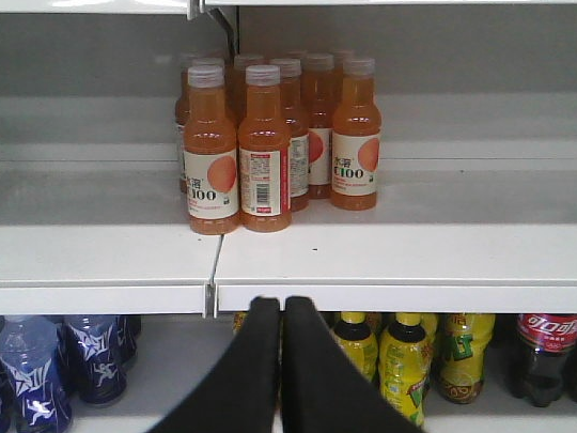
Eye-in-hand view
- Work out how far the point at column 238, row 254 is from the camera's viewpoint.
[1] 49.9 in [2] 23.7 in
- [2]
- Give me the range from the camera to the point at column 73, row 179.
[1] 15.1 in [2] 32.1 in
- [2]
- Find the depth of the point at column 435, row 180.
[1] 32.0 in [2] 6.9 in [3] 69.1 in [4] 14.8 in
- [1]
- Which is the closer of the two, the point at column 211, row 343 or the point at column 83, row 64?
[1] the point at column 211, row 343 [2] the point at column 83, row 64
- [2]
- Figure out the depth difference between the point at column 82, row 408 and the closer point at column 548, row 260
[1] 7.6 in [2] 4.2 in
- [1]
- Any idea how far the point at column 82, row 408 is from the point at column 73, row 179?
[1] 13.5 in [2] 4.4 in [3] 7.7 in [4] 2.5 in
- [1]
